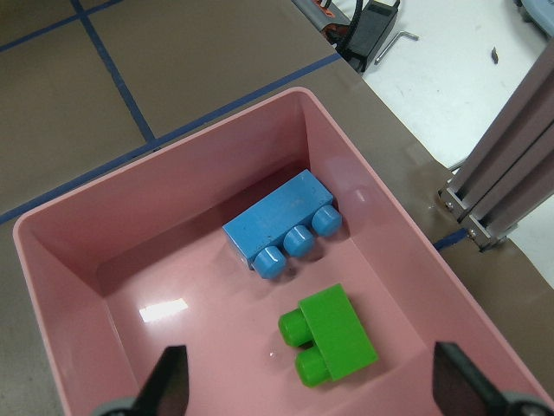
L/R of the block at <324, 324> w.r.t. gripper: Right.
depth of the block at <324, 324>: 30.6 cm.
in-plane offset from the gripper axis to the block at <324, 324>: Right by 2.2 cm, then down by 4.7 cm.
